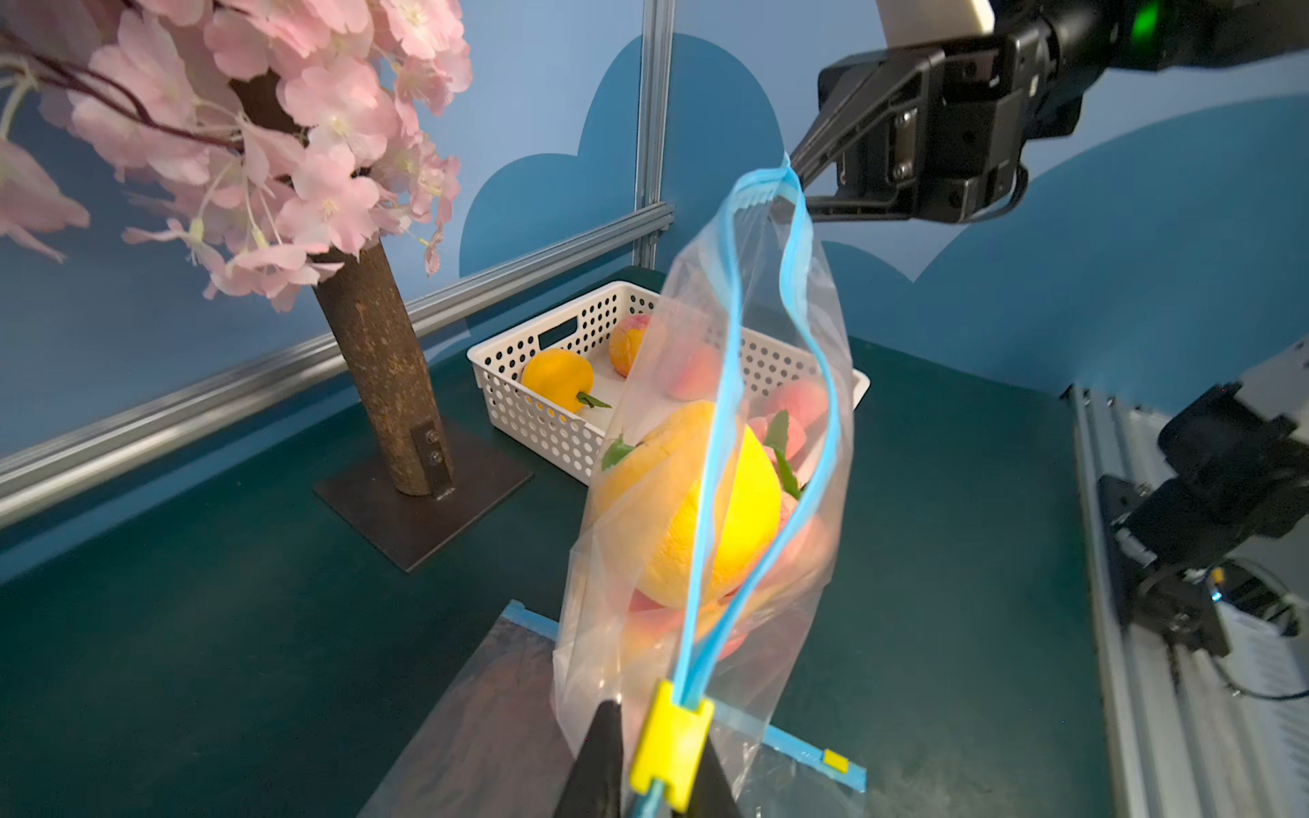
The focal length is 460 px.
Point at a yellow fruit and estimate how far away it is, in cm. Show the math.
Position in the image: (556, 376)
Opposite edges: (530, 359), (588, 390)
Span in the image = √((588 − 530)² + (390 − 359)²) = 66 px
Actual span ≈ 6.5 cm
Depth = focal length × actual span ÷ span in the image = 460 × 6.5 ÷ 66 = 45.3 cm
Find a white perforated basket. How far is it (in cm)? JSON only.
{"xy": [583, 319], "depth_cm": 55.1}
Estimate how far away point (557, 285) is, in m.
0.695
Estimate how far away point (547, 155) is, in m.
0.606
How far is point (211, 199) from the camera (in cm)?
19.5
